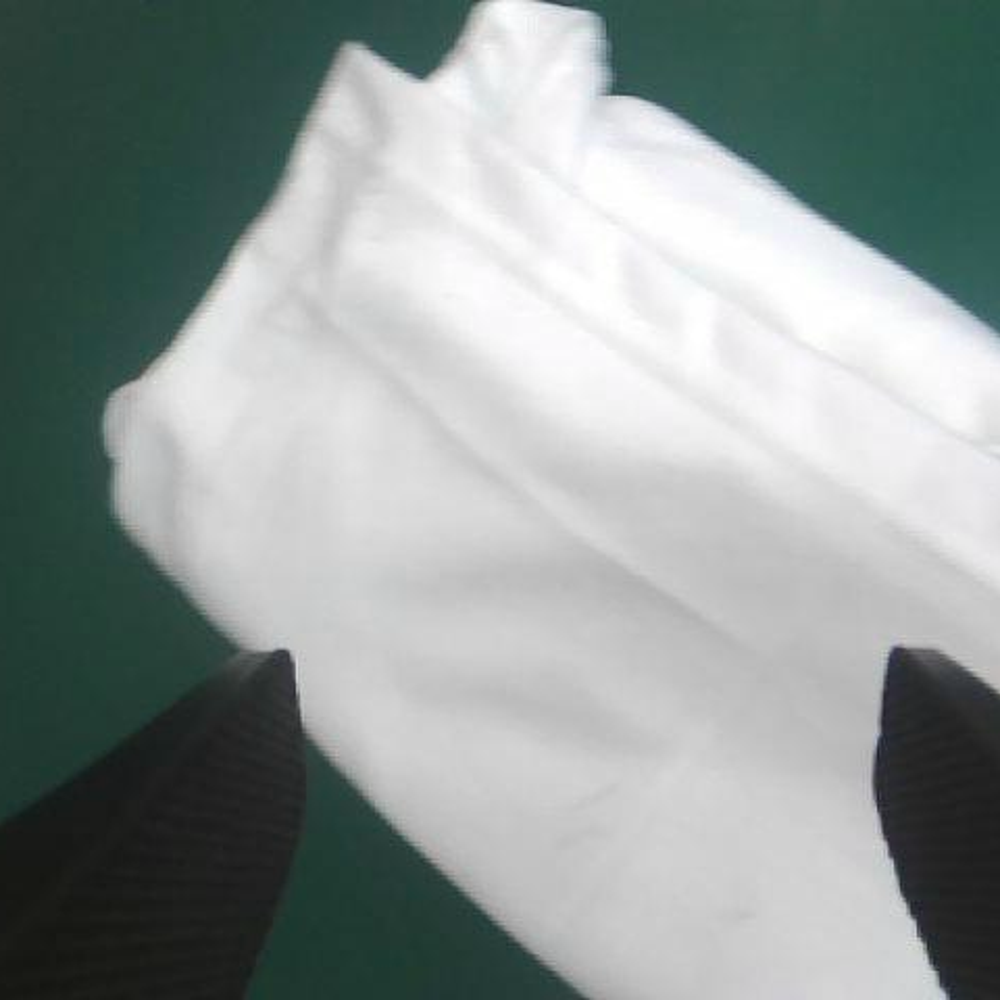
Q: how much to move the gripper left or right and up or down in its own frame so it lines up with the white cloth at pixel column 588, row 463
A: 0.1 inches to the right; 0.8 inches down
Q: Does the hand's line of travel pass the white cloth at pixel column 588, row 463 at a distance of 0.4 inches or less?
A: no
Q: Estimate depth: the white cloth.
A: ~10.1 inches
